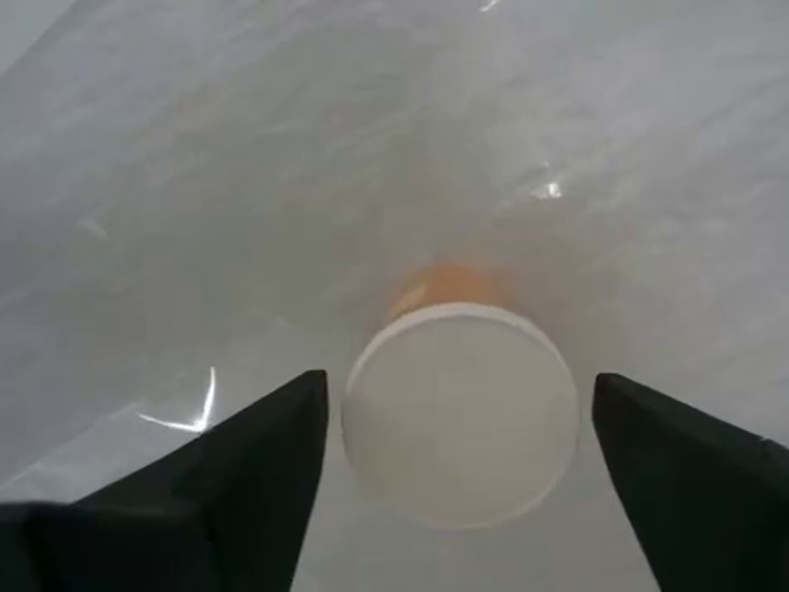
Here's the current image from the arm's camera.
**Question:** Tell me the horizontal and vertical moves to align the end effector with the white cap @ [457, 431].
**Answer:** Left by 0.1 cm / down by 1.1 cm

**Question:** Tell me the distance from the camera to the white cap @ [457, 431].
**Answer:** 11.6 cm

